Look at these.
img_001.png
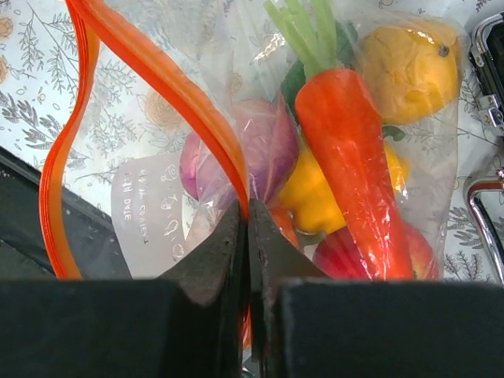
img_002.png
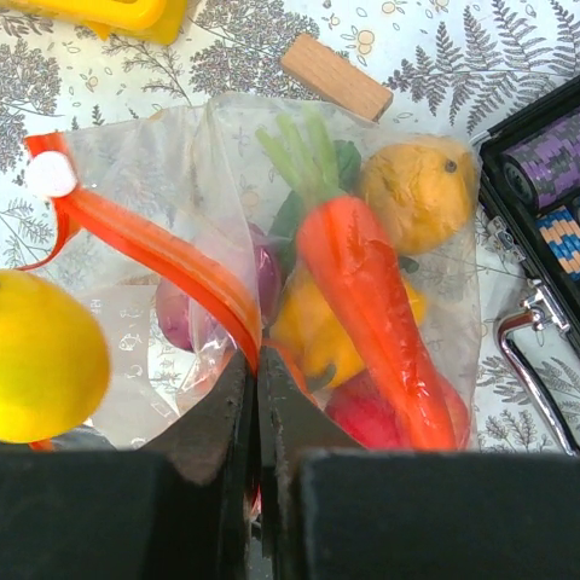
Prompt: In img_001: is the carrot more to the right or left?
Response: right

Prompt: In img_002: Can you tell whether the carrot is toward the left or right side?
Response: right

